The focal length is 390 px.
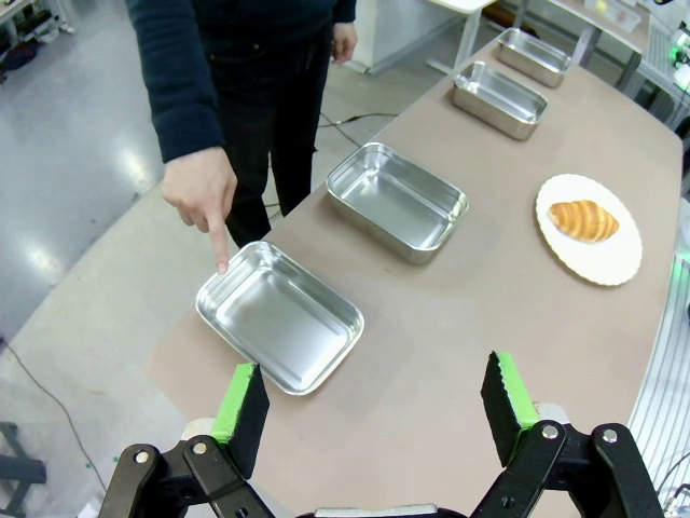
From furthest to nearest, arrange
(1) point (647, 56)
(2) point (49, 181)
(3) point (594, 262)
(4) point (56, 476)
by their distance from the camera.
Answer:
(2) point (49, 181) → (1) point (647, 56) → (4) point (56, 476) → (3) point (594, 262)

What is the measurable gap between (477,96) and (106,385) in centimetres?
156.0

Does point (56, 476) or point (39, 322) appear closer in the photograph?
point (56, 476)

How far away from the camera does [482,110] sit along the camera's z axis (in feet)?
2.217

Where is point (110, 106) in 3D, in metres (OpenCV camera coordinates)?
(-1.489, -1.005, 2.028)

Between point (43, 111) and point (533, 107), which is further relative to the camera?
point (43, 111)

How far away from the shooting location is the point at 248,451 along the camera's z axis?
10.9 cm

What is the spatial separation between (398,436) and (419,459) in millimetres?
39

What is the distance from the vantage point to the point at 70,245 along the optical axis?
5.170 feet

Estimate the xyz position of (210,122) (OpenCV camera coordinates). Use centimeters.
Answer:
(-15.9, -16.8, 42.4)

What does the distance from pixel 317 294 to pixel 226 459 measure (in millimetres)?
402

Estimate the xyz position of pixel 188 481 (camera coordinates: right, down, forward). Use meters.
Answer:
(-0.042, 0.058, 0.088)

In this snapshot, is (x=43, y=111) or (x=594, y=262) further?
(x=43, y=111)

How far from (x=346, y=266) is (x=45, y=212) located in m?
1.987

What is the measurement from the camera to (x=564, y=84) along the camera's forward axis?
0.802 meters

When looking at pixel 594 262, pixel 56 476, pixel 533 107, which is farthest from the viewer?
pixel 56 476

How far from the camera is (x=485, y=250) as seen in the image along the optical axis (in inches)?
22.01

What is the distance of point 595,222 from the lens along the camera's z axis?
1.790ft

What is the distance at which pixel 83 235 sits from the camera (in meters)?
1.601

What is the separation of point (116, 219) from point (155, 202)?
0.214m

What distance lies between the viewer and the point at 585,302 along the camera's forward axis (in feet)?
1.711

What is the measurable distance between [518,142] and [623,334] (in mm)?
401

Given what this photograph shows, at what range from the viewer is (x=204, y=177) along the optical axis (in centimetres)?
41.7
